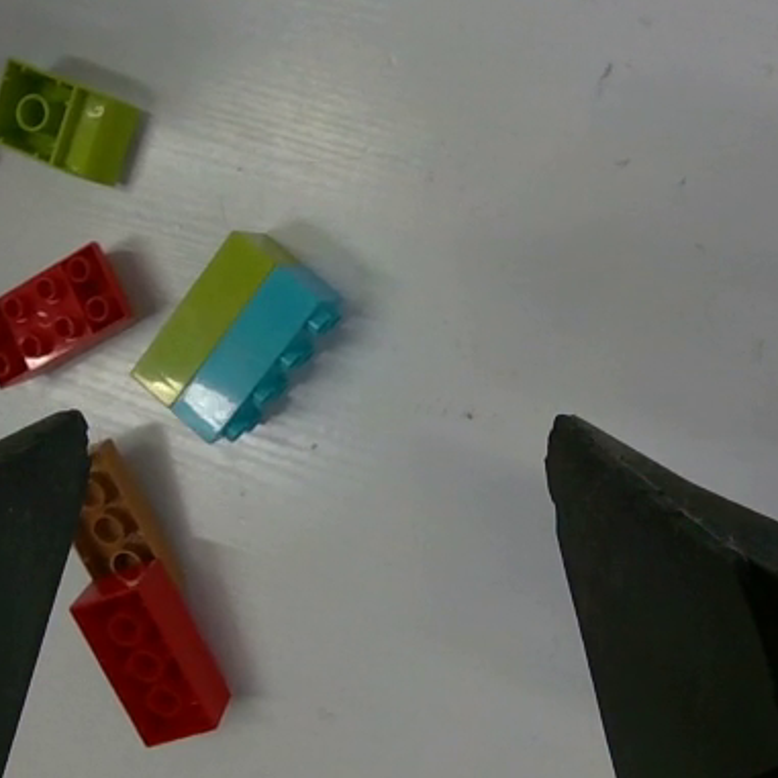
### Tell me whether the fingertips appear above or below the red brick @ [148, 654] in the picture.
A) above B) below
A

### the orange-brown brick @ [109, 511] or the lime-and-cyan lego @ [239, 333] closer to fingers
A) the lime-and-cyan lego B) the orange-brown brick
A

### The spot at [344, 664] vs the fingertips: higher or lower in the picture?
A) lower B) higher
A

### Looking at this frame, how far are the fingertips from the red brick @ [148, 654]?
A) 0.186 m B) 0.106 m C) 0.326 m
A

